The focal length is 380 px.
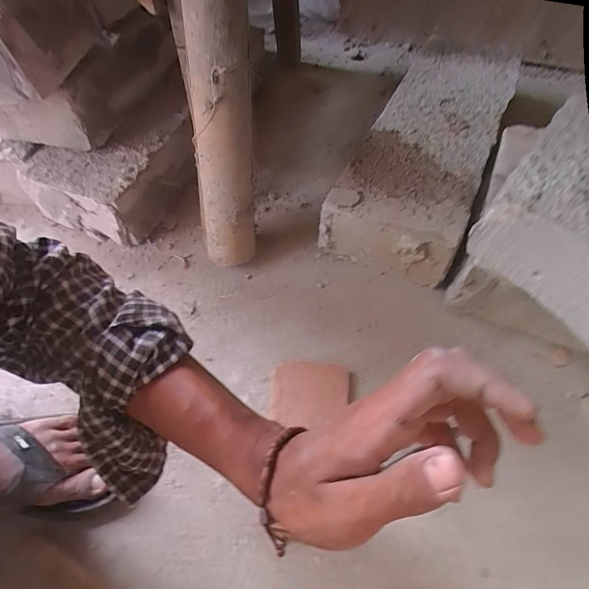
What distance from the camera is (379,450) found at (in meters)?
0.182

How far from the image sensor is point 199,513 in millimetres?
443

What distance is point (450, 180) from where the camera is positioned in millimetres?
595

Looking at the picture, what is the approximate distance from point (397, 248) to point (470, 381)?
1.331 ft

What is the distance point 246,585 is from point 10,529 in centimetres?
27.4

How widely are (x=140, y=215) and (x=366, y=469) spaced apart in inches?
23.44

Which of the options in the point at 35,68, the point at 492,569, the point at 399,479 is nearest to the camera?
the point at 399,479

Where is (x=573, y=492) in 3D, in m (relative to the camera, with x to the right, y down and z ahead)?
(0.325, 0.231, 0.447)

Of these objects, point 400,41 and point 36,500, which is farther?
point 400,41

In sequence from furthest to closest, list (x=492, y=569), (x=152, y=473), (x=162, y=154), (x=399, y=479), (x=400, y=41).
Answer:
(x=400, y=41)
(x=162, y=154)
(x=492, y=569)
(x=152, y=473)
(x=399, y=479)

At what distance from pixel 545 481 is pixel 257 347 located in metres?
0.391

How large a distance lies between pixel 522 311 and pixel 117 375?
51.5cm

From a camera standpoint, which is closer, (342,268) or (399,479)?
(399,479)

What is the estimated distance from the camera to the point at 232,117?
47.6 cm

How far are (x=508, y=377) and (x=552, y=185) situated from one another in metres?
0.255

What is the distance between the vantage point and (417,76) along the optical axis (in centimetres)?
78.3

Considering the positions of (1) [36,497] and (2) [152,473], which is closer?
(2) [152,473]

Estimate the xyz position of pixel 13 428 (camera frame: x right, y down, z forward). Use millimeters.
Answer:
(-336, 160, 459)

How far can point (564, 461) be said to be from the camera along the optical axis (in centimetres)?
46.6

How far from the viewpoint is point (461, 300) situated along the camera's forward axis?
1.814 feet

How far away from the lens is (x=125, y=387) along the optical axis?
247mm

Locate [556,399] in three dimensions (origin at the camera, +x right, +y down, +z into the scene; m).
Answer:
(0.347, 0.138, 0.507)

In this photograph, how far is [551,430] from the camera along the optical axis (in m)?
0.487
